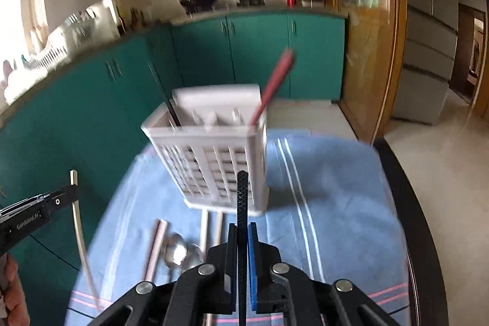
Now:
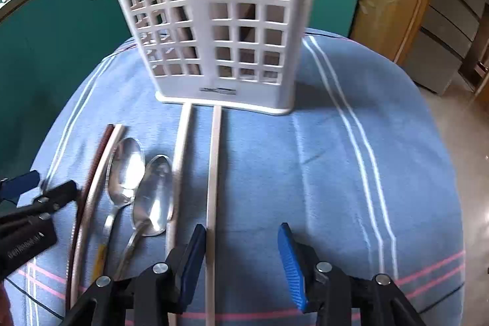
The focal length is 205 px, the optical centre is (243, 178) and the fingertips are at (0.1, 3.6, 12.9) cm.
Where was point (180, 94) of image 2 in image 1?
[199, 203]
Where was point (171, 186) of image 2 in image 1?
[201, 260]
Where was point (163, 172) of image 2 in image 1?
[196, 253]
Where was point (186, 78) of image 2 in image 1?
[202, 196]
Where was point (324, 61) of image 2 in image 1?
[291, 164]
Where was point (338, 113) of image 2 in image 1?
[295, 207]
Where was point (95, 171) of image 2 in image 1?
[152, 249]
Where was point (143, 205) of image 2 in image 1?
[185, 267]
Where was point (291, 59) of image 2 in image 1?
[255, 184]
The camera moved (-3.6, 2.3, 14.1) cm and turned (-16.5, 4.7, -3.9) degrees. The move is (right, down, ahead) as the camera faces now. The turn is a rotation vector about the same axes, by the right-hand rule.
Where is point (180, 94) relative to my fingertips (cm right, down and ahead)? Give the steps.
In image 1: (199, 203)
Lens distortion: too large to triangulate
Estimated depth ≈ 17.7 cm
Right of the camera ≈ -6.0 cm
Down from the camera ≈ -8.1 cm
From the fingertips = (right, down, depth) − fingertips = (-6.0, -8.1, 17.7) − (0.1, 3.6, 12.9) = (-6.1, -11.7, 4.8) cm
Would closing now pinch that exact spot? no
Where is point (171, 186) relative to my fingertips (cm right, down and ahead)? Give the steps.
In image 1: (201, 260)
Lens distortion: too large to triangulate
Estimated depth ≈ 12.9 cm
Right of the camera ≈ -4.8 cm
Down from the camera ≈ 0.6 cm
From the fingertips = (right, down, depth) − fingertips = (-4.8, 0.6, 12.9) − (0.1, 3.6, 12.9) = (-4.9, -3.0, 0.0) cm
Would closing now pinch that exact spot? no
